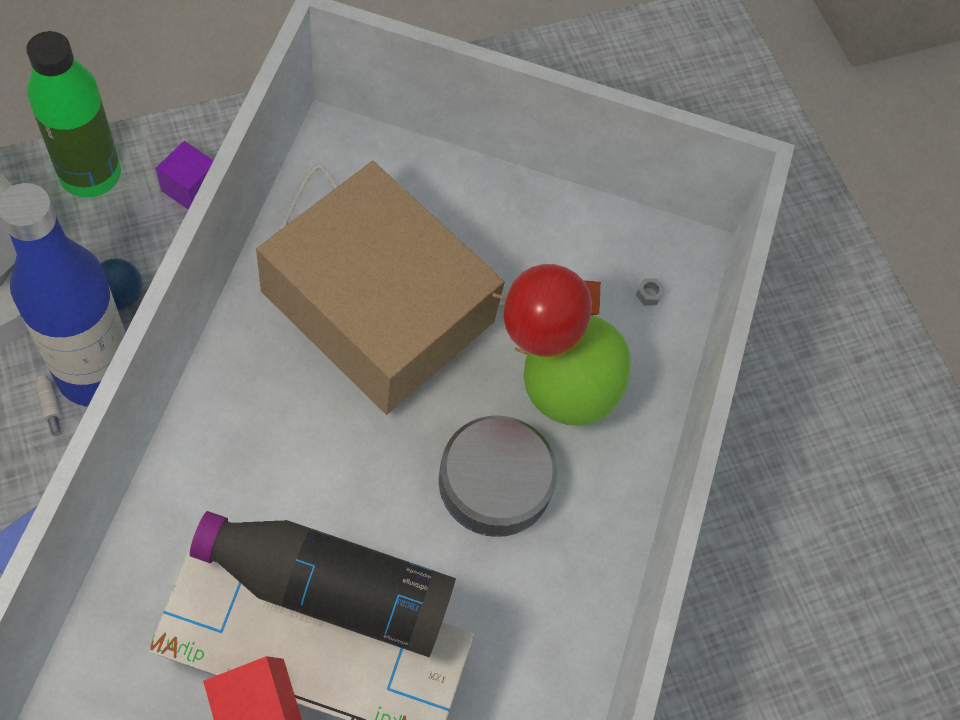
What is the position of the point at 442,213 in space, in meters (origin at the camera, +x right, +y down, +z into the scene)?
(-0.031, -0.121, 1.030)

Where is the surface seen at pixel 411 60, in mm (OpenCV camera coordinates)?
(-54, -236, 982)

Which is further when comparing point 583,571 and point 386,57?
point 386,57

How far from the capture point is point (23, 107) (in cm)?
203.9

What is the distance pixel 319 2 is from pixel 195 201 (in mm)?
202

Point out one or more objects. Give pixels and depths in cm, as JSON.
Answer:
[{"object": "nut", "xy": [652, 285], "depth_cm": 101.2}]

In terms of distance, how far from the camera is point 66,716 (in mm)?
831

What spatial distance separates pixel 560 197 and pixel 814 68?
53.26 inches

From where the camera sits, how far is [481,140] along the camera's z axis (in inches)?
41.11

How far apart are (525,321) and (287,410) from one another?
0.209 m

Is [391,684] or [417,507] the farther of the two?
[417,507]

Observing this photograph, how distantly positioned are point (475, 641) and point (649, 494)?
6.85 inches

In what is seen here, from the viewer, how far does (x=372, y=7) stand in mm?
2198

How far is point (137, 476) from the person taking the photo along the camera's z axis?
0.907 m

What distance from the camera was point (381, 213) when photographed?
0.921 metres

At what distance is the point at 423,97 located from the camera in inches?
40.07

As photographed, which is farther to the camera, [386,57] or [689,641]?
[386,57]

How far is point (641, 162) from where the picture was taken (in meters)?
1.004
